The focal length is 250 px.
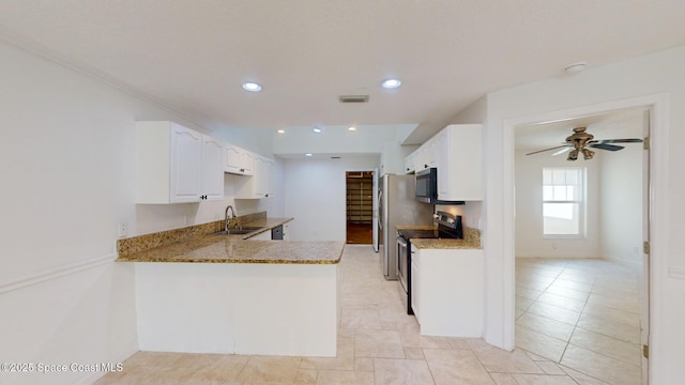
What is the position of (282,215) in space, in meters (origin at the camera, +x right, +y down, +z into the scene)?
(-1.61, 0.61, 6.72)

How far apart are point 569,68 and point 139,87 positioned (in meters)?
3.48

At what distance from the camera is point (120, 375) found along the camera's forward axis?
199cm

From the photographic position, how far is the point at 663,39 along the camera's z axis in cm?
156

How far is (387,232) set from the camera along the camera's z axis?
14.1 feet

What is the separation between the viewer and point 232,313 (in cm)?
226

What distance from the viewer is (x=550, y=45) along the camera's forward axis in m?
1.60

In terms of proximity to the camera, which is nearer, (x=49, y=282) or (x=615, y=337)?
(x=49, y=282)

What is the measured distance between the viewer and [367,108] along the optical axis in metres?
2.76

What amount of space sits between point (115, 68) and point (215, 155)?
4.16 feet

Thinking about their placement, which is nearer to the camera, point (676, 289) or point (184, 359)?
point (676, 289)

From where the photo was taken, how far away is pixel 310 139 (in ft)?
19.4

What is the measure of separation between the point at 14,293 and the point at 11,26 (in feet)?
5.00

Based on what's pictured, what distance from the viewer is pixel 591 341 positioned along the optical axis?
8.05 ft

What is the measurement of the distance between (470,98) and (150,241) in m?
3.43

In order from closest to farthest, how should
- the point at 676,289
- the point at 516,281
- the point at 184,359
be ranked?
the point at 676,289, the point at 184,359, the point at 516,281

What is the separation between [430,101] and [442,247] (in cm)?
148

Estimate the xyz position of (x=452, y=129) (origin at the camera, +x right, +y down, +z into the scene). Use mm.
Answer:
(1107, -632, 2547)

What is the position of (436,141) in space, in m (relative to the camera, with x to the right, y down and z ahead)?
(1.07, -0.58, 2.88)

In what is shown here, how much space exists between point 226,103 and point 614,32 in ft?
9.89

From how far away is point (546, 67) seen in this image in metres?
1.89

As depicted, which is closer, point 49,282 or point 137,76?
point 49,282

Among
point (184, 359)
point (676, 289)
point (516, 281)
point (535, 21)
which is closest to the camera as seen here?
point (535, 21)
